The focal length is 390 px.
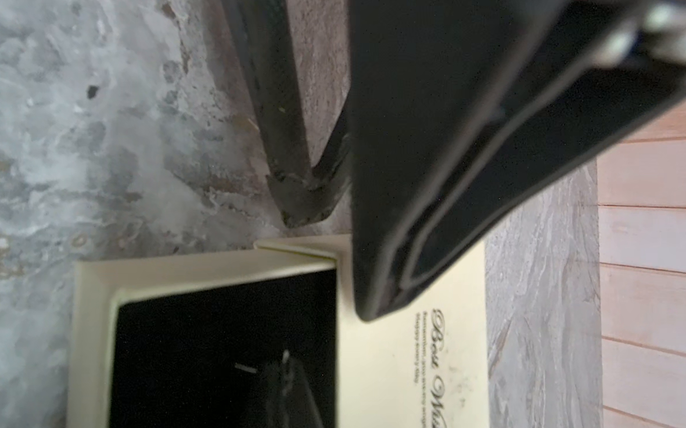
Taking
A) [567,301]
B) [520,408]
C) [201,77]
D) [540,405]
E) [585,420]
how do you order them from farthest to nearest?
[585,420] → [567,301] → [540,405] → [520,408] → [201,77]

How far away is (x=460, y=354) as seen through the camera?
140 mm

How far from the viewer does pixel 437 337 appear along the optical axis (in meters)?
0.13

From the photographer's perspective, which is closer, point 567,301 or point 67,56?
point 67,56

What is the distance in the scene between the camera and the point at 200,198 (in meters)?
0.10

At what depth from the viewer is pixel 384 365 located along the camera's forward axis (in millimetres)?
109

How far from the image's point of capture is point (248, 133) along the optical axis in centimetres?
11.7

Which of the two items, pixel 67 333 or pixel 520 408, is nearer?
pixel 67 333

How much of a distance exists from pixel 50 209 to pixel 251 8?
0.06 metres

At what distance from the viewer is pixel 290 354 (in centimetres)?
9.3

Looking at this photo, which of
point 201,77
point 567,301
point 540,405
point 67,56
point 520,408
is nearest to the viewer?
point 67,56

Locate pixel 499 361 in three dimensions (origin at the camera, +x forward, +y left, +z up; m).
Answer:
(0.268, -0.092, -0.082)

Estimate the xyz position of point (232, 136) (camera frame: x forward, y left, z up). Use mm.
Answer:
(112, 34, 22)

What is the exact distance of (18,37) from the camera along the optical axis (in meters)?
0.07

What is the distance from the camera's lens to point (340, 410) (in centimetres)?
9.7

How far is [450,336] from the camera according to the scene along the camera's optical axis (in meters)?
0.14

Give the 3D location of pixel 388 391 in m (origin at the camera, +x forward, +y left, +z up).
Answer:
(0.111, -0.011, -0.043)

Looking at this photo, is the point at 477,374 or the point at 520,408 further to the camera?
the point at 520,408

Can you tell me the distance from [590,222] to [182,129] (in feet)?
1.55

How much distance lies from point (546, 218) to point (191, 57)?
320 millimetres

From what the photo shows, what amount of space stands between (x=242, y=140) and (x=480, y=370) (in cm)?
10.9

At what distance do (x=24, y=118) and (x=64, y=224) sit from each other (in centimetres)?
2.3

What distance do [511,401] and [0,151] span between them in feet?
0.98
